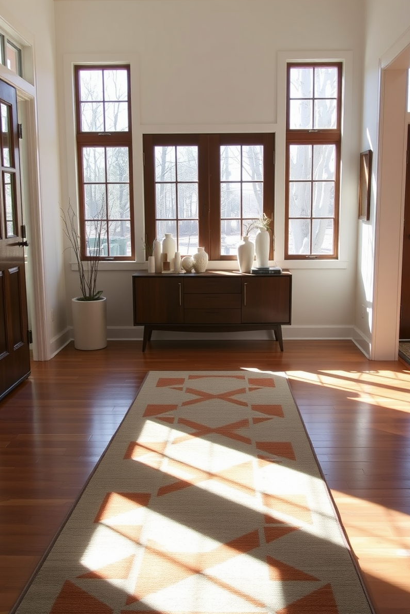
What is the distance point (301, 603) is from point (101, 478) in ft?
4.55

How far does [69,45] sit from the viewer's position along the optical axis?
6.52 metres

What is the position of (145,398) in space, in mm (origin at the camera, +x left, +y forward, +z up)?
(432, 4753, -659)

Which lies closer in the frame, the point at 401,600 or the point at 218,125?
the point at 401,600

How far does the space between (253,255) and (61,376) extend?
222cm

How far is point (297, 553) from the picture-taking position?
2.57m

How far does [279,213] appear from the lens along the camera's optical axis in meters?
6.69

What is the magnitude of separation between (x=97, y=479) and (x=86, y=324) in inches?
125

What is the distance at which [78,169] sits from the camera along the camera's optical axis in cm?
672

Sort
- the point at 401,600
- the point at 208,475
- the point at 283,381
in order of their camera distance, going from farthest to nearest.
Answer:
the point at 283,381, the point at 208,475, the point at 401,600

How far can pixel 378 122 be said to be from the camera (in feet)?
18.9

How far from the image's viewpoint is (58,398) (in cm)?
482

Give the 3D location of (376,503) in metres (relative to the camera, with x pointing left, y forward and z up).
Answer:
(-0.80, 3.05, -0.92)

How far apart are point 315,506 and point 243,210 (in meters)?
4.21

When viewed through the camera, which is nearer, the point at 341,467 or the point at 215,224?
the point at 341,467

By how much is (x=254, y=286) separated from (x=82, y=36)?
2923mm

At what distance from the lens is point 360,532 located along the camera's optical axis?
278 centimetres

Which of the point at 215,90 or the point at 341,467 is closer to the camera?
the point at 341,467

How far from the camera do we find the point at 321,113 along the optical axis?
21.8ft

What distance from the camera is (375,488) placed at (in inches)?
127

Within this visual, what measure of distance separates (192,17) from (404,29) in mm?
2356

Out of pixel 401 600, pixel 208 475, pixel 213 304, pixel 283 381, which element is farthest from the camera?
pixel 213 304

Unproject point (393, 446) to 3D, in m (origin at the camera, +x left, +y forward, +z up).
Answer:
(-1.08, 3.78, -0.81)
